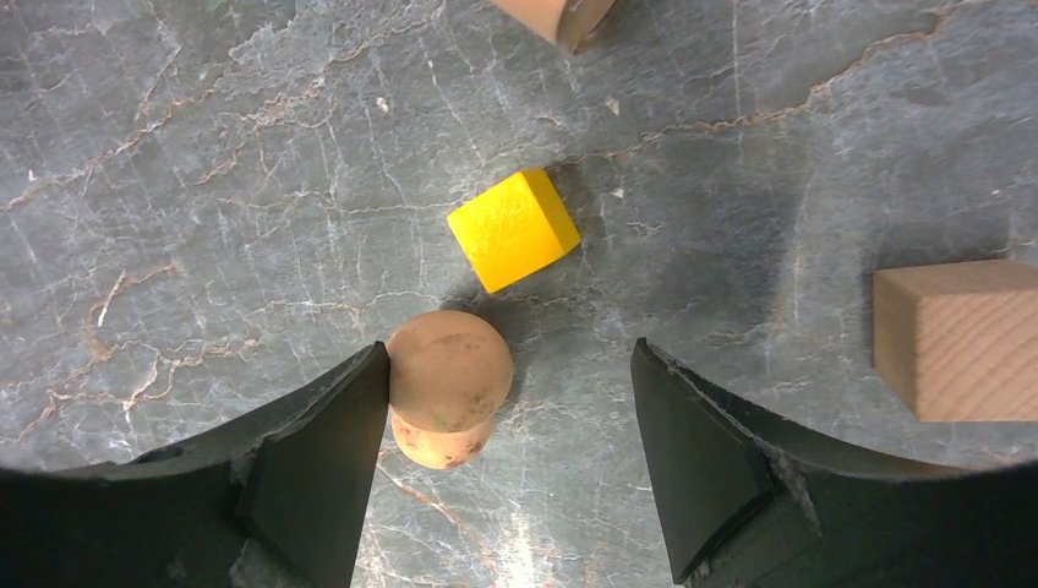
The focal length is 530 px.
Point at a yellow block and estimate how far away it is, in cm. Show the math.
Pixel: (515, 229)
Edges: (491, 187), (537, 271)
Size in the image = sqrt((537 - 491)^2 + (271 - 187)^2) = 96 px
Physical size: about 2.5 cm
Distance = focal length * physical size / size in the image = 530 * 2.5 / 96 = 13.8 cm
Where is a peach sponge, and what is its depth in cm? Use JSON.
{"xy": [449, 382], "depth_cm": 14.9}
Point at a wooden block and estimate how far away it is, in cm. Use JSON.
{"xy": [955, 337], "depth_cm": 11.5}
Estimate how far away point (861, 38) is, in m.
0.13
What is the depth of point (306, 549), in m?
0.09
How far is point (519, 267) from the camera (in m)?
0.14
